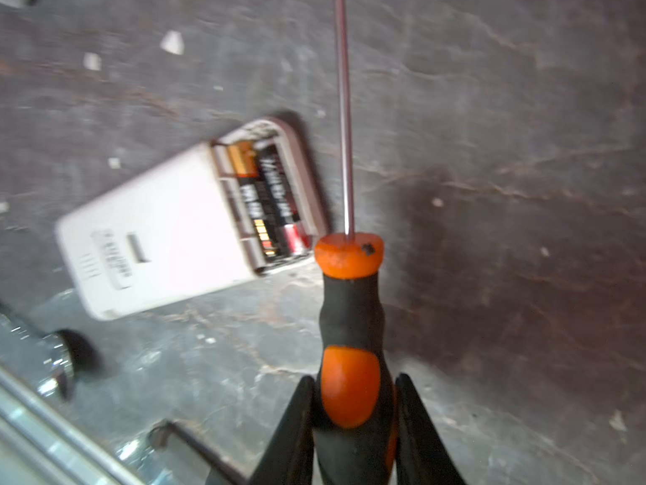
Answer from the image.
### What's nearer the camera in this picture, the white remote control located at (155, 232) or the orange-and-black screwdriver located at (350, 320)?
the orange-and-black screwdriver

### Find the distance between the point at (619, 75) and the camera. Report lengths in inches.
about 3 in

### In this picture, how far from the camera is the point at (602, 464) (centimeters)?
about 10 cm

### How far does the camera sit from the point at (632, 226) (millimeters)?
about 78 mm

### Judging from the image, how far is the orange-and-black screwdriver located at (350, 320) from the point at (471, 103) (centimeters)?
about 8 cm

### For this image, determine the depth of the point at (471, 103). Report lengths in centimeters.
about 9 cm

